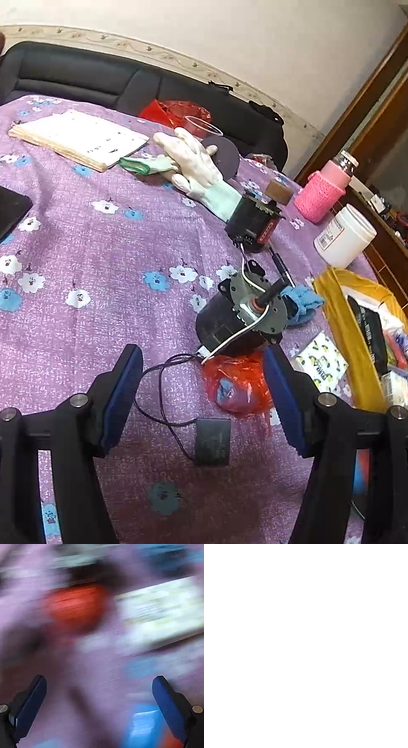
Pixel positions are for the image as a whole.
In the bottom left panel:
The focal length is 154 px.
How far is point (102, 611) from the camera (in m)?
0.150
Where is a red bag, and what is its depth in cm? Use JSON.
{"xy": [76, 609], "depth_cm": 13.2}
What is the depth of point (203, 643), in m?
0.118
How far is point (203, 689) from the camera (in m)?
0.104
